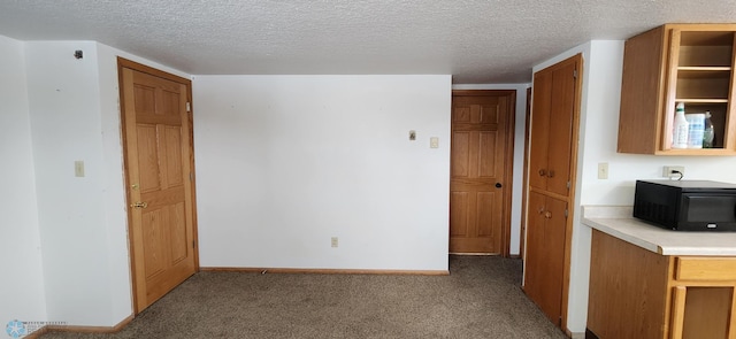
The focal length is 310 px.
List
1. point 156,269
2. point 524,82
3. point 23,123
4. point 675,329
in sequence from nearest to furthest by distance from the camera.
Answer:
point 675,329 < point 23,123 < point 156,269 < point 524,82

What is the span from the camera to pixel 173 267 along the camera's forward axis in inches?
114

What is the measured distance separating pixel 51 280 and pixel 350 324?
217cm

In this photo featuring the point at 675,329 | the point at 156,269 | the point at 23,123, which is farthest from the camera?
the point at 156,269

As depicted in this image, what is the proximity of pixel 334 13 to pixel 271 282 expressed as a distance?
253 cm

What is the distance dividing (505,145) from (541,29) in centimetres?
203

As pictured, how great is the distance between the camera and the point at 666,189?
1.77m

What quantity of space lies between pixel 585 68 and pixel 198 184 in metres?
3.51

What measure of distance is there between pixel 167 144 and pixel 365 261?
219cm

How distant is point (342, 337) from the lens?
220 centimetres

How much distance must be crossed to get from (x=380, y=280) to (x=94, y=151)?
8.31 ft

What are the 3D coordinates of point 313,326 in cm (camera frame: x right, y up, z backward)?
(-41, -119, -232)

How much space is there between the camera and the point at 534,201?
2639mm

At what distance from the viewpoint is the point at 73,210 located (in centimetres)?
216

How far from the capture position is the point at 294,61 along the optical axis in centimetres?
253

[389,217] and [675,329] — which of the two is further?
[389,217]

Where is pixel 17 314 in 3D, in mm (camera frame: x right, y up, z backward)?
(-2326, -963, -2049)

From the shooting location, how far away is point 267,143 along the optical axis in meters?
3.13

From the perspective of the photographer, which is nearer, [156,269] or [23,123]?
[23,123]

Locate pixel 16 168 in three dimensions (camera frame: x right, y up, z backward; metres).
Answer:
(-2.32, 0.01, -2.03)

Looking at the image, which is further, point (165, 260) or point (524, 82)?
point (524, 82)

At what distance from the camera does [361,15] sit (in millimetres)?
1586

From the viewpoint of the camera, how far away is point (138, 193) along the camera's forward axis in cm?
244
